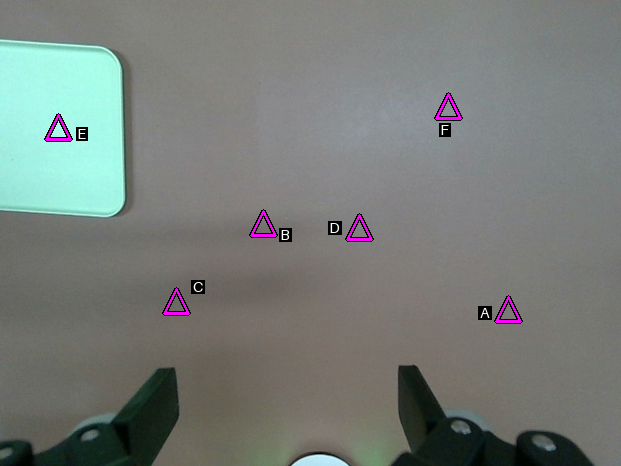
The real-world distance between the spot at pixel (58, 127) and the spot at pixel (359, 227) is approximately 51.5 cm.
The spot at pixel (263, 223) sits 62.6 cm from the camera.
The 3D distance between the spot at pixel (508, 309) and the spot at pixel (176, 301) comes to 57.5 cm.
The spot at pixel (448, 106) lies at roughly 58.1 cm from the camera.
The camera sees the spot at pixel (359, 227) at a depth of 62.1 cm.
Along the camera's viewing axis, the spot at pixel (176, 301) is 65.7 cm out.
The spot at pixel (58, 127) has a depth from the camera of 60.3 cm.
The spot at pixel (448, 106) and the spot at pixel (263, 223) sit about 34.7 cm from each other.
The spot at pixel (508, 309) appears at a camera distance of 63.8 cm.
